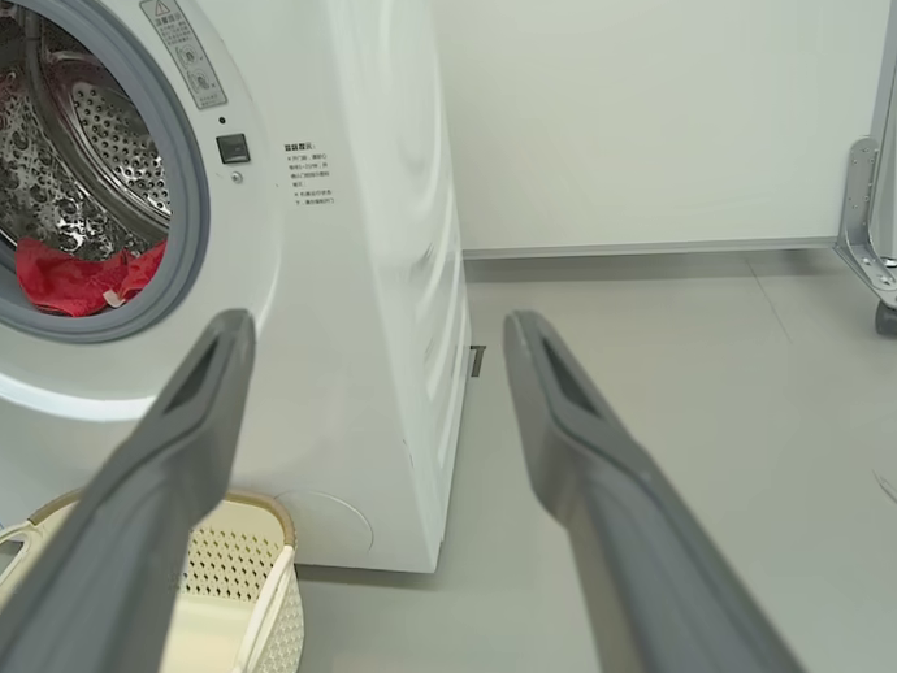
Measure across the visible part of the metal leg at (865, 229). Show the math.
True size ≈ 24.7 cm
Edges: (848, 162), (893, 335)
Size in pixels = √((893 - 848)² + (335 - 162)²) = 179 px
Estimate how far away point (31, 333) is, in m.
0.587
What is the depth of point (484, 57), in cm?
89.6
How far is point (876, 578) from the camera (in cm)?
54.7
